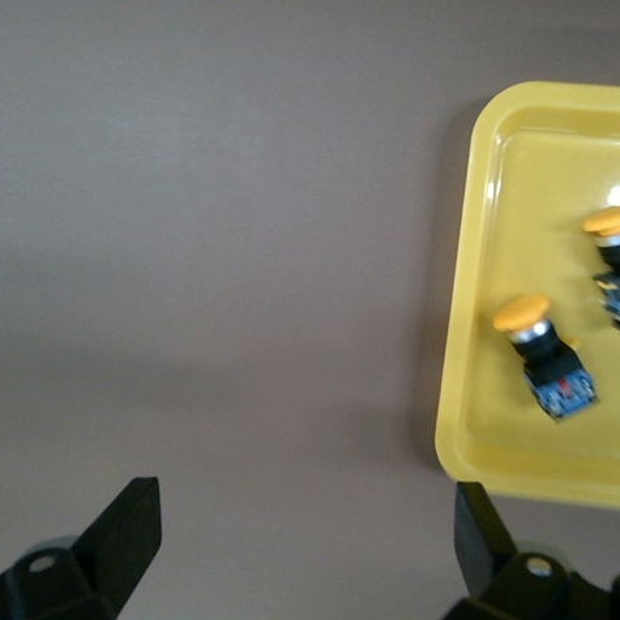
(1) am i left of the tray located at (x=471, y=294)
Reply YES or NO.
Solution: YES
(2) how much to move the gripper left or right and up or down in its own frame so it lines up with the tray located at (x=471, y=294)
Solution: right 9.1 cm / up 5.1 cm
